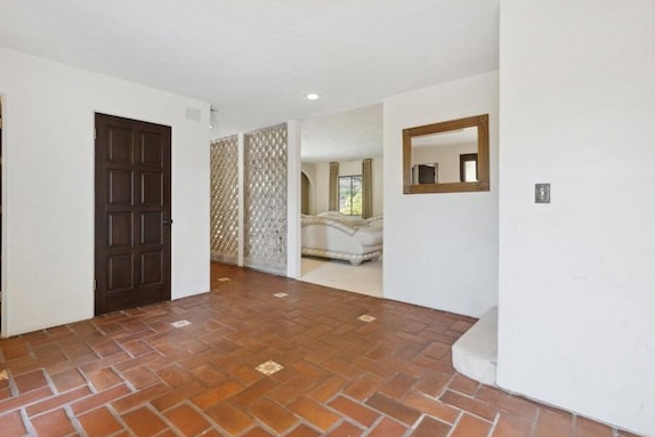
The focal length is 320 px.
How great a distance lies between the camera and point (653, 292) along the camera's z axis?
4.69ft

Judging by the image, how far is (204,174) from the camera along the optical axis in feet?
12.1

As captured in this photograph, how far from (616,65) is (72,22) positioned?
10.1 feet

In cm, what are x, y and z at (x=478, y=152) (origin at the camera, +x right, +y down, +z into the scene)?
(139, -61, 295)

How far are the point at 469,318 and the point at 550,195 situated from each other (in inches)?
65.8

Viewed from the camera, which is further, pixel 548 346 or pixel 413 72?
pixel 413 72

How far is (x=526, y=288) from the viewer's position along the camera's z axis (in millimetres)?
1735

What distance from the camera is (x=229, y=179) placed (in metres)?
5.62

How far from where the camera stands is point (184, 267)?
11.6ft

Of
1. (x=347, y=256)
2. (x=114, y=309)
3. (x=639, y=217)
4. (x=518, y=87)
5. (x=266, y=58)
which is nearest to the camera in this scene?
(x=639, y=217)

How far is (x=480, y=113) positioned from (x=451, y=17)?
1.13m

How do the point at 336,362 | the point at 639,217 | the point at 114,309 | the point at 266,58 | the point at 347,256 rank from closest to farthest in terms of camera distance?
the point at 639,217, the point at 336,362, the point at 266,58, the point at 114,309, the point at 347,256

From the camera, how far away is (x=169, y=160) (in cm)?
337

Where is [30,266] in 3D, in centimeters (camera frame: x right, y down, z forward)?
(-239, 38, 253)

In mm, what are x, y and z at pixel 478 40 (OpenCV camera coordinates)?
(1080, -1275, 2269)

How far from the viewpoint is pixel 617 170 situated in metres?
1.49

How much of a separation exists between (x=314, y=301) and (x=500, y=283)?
2013 mm

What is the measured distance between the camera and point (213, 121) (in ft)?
14.9

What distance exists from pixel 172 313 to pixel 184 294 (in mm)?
530

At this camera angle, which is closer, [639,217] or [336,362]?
[639,217]

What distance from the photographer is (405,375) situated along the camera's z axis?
1941 millimetres

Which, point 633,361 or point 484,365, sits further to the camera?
point 484,365

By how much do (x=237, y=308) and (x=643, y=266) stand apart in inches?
116
